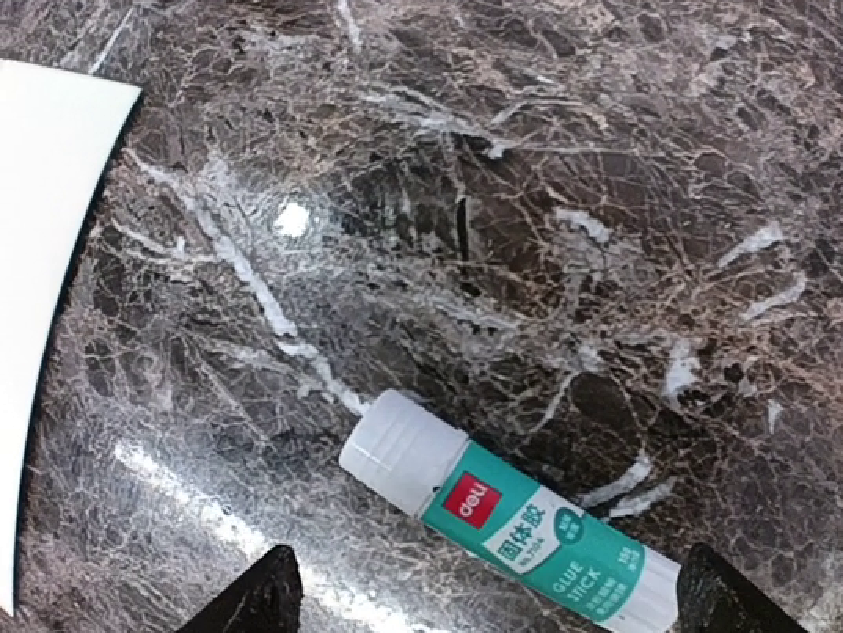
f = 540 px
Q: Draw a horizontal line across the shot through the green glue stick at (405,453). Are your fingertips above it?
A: no
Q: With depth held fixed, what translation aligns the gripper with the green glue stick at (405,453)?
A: left by 2cm, up by 0cm
